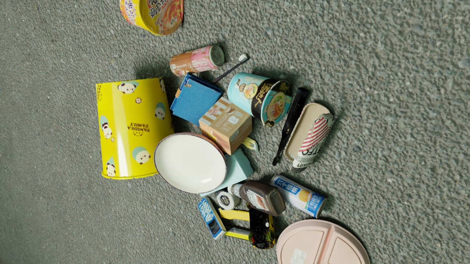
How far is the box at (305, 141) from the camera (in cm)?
75.1
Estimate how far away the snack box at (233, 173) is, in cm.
92.3
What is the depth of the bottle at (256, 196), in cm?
85.7
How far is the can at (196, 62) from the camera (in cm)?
86.3
